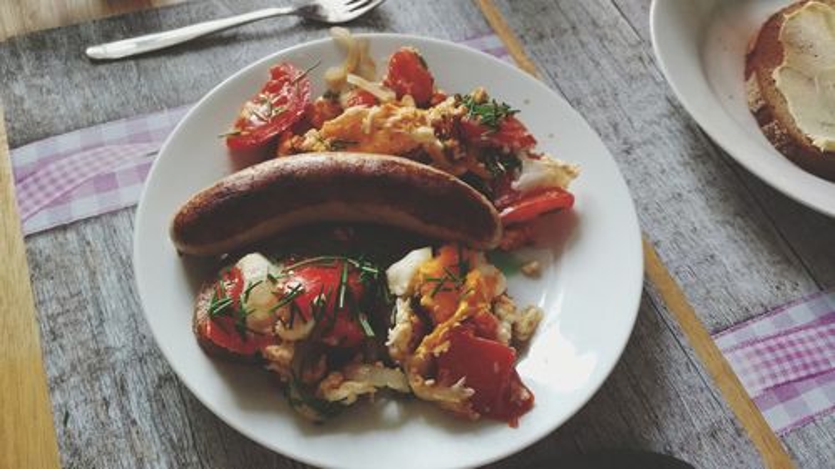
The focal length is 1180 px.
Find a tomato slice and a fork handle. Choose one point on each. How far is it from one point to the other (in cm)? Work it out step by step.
Tomato slice: pixel (485, 374), depth: about 52.6 cm
Fork handle: pixel (177, 35), depth: about 68.7 cm
Gap in the image plane: about 24.7 cm
Depth gap = 68.7 - 52.6 = 16.1 cm
Distance = sqrt(gap in the image plane^2 + depth gap^2) = sqrt(24.7^2 + 16.1^2) = 29.5 cm
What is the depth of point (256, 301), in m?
0.52
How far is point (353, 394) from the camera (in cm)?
52.0
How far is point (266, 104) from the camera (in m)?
0.60
